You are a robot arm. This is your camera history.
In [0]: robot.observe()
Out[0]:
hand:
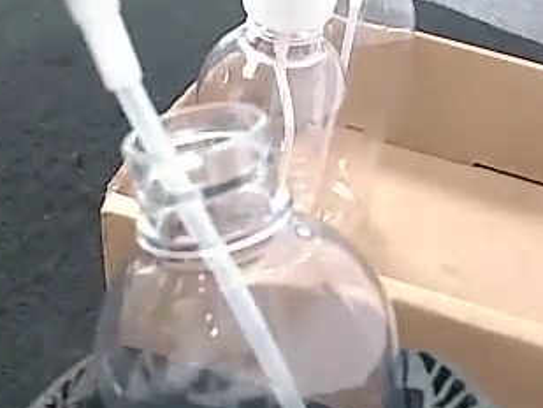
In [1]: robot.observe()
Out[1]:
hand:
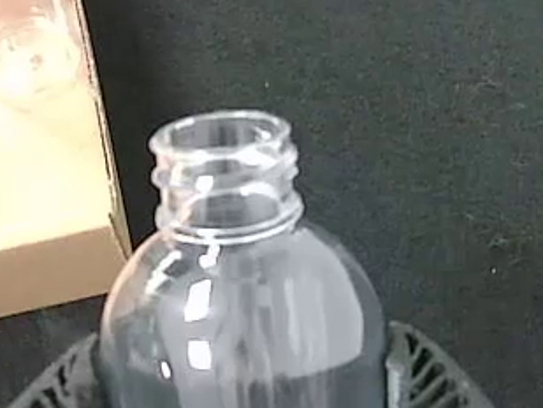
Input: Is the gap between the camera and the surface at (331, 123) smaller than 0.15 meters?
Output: No
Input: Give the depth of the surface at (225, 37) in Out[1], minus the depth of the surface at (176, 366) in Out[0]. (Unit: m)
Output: 0.206 meters
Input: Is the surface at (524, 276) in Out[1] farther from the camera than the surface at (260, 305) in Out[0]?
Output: Yes
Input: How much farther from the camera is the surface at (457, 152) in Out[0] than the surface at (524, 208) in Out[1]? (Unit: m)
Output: 0.056 meters
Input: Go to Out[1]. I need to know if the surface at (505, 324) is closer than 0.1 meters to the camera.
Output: No
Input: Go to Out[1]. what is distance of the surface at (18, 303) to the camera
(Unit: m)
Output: 0.260 meters
